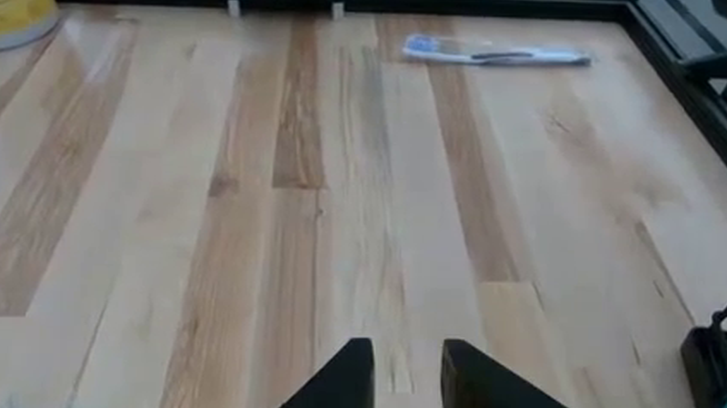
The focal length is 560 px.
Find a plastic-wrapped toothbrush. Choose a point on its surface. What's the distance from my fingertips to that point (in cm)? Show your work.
Where the fingertips would meet: pixel (409, 360), depth ≈ 10.9 cm
Plastic-wrapped toothbrush: pixel (426, 48), depth ≈ 54.3 cm
Ahead = object depth - fingertip depth = 54.3 - 10.9 = 43.4 cm
Right of the fingertips ≈ 5.8 cm
Down from the fingertips ≈ -23.0 cm
Straight-line distance = sqrt(ahead^2 + right^2 + down^2) = sqrt(43.4^2 + 5.8^2 + (-23.0)^2) = 49.5 cm
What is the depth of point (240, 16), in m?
0.572
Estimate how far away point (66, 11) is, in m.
0.561
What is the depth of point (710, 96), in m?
0.484
